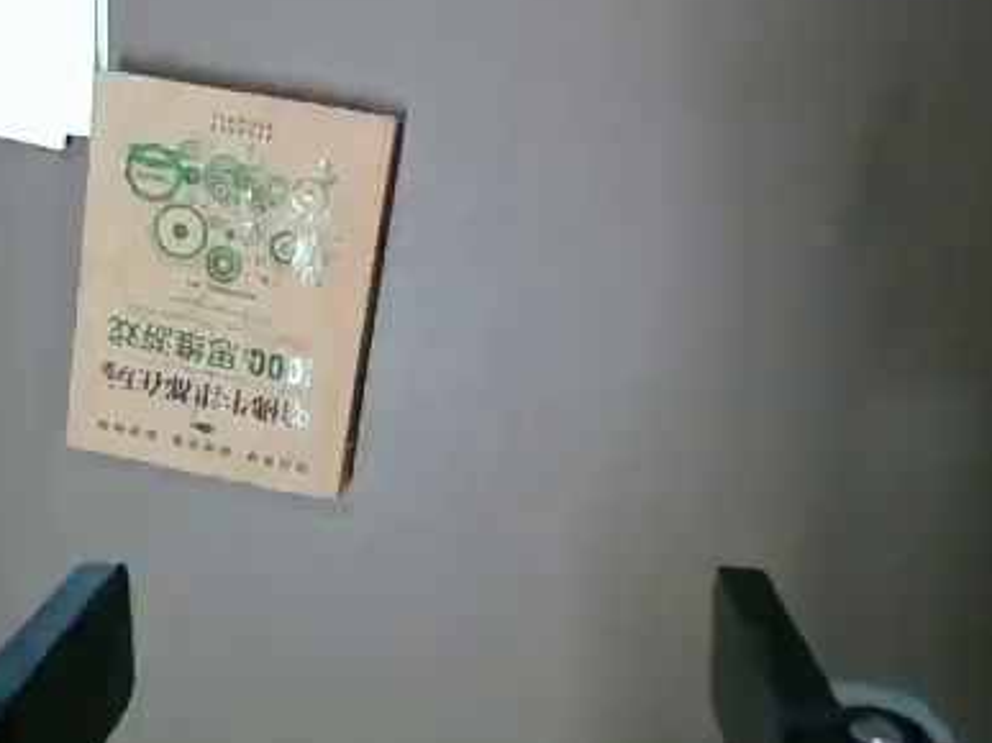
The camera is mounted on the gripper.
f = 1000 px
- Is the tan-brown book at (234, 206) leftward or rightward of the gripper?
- Left
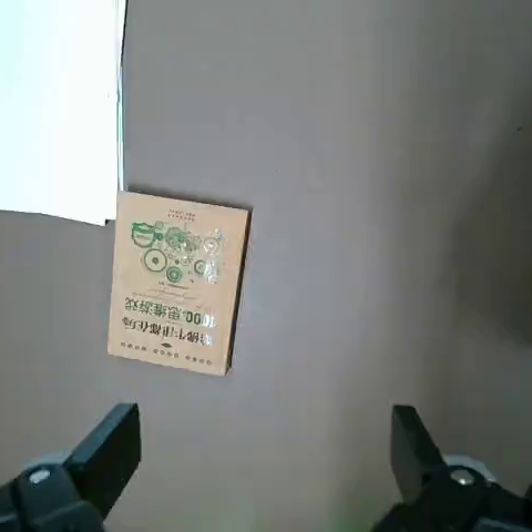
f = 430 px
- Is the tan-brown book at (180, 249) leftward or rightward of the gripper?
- Left
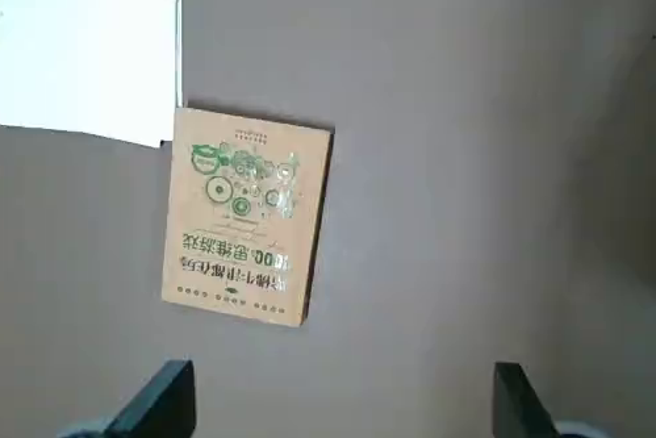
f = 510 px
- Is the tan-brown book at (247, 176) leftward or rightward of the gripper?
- Left
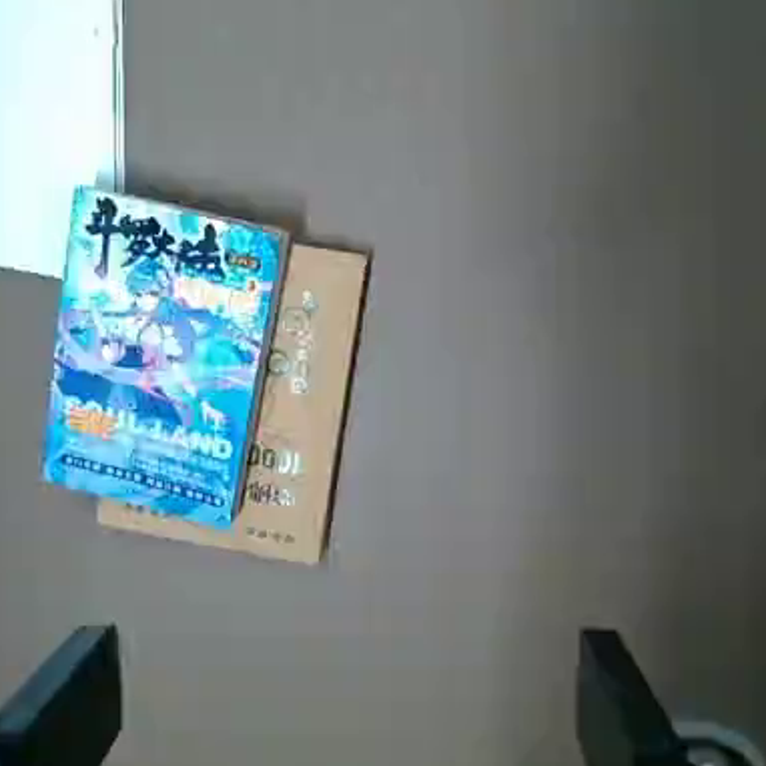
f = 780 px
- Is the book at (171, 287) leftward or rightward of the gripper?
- Left
